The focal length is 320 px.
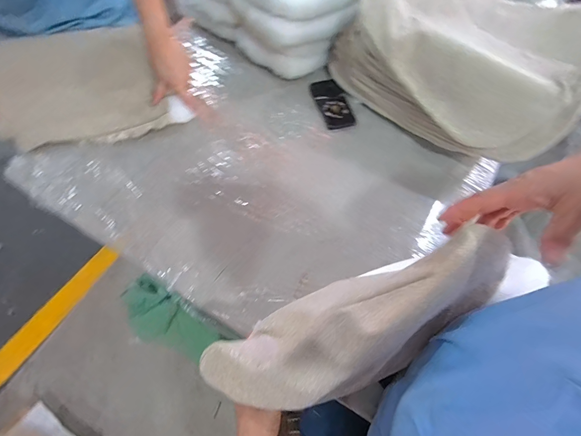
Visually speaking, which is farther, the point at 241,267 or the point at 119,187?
the point at 119,187

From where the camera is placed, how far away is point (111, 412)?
1.188 m

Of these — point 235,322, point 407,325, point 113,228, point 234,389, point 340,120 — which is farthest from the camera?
point 340,120

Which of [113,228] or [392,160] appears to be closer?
[113,228]

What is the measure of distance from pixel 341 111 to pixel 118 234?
611mm

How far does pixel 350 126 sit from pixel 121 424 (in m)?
1.328

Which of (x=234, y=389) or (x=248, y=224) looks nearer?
(x=234, y=389)

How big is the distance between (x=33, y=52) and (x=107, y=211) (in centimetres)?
39.5

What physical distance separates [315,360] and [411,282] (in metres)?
0.144

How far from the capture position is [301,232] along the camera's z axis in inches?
26.93

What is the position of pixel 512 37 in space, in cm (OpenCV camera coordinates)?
(49.2, -39.9, 71.5)

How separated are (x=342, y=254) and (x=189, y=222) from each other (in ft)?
1.094

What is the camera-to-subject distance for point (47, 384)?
119.8cm

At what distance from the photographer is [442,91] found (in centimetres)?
66.1

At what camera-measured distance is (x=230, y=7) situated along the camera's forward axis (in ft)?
2.728

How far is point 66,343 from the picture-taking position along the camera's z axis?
1.253 metres

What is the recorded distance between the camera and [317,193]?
2.384ft

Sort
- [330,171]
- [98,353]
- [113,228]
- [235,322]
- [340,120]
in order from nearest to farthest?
[235,322], [113,228], [330,171], [340,120], [98,353]

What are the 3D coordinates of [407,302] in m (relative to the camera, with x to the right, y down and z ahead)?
(0.127, 0.093, 0.344)

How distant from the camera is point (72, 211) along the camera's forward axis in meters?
0.686

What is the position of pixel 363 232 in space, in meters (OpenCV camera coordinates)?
(0.160, 0.032, 0.690)

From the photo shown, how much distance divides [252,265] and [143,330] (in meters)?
0.357

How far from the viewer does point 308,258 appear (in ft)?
2.175
